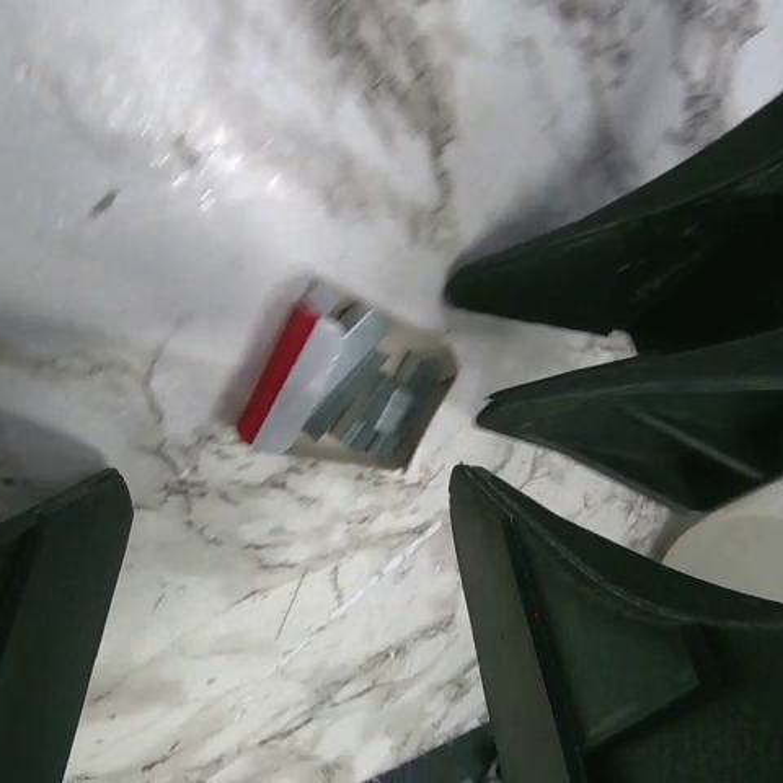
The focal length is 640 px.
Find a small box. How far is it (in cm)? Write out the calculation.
Position in the image: (354, 382)
Endpoints: (318, 458), (387, 314)
Apparent size = √((387 - 318)² + (458 - 314)²) = 160 px
Physical size ≈ 4.8 cm
Distance from the camera = focal length · physical size / apparent size = 640 · 4.8 / 160 = 19.2 cm
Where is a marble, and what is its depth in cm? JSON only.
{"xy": [69, 207], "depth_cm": 11.7}
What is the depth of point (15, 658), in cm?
9.2
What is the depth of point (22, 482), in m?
0.137
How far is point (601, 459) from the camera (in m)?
0.185
